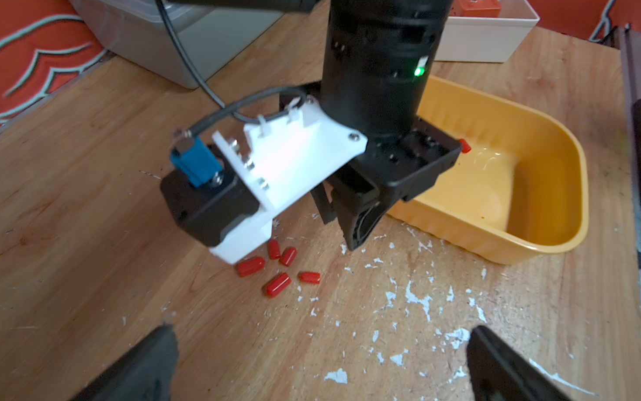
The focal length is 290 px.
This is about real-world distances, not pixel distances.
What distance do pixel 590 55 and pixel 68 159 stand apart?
0.79 metres

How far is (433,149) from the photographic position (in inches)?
6.39

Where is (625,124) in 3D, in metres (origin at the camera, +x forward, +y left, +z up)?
(0.406, -0.424, 0.100)

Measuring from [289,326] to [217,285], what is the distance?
0.07 m

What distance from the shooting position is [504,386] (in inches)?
3.16

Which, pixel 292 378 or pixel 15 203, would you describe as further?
pixel 15 203

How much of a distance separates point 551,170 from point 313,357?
0.30 metres

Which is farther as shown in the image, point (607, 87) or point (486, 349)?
point (607, 87)

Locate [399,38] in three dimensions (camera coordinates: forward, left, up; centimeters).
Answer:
(12.2, -3.4, 6.6)

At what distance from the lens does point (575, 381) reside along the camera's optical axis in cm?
25.8

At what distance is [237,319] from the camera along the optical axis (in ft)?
0.88

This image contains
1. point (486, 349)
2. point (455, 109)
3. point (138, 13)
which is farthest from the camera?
point (455, 109)

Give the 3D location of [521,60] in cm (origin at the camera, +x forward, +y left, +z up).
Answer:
(46.8, -32.8, 21.6)

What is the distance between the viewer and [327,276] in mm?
289

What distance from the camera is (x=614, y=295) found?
0.29 m

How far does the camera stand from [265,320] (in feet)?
0.88

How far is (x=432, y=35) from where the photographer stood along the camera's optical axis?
128 mm

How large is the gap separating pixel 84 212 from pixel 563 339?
47.7 centimetres

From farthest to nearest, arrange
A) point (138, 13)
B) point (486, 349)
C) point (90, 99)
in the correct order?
point (90, 99)
point (138, 13)
point (486, 349)

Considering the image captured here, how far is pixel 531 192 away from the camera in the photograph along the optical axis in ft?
1.09

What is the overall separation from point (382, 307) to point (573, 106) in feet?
1.33

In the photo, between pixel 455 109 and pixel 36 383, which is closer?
pixel 36 383
